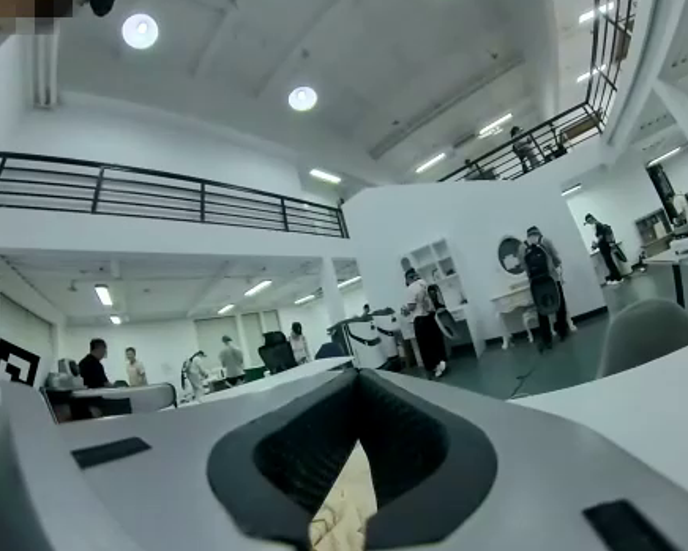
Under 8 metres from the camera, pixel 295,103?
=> Yes
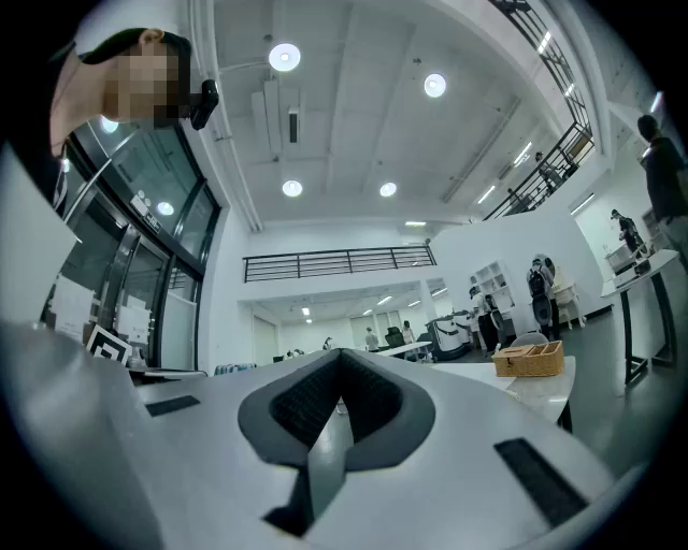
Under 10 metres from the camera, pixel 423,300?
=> Yes
